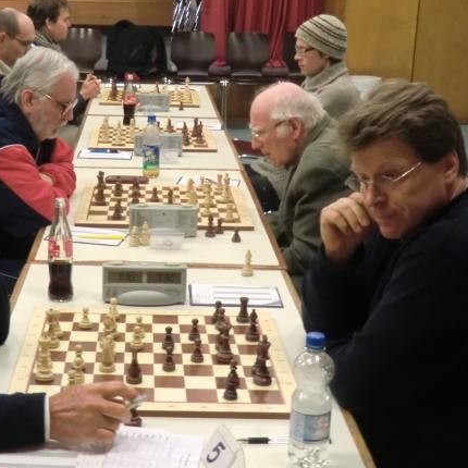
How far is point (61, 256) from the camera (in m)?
2.191
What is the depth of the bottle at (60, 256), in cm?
222.1
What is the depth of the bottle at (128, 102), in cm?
463.1
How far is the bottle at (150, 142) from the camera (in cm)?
353.4
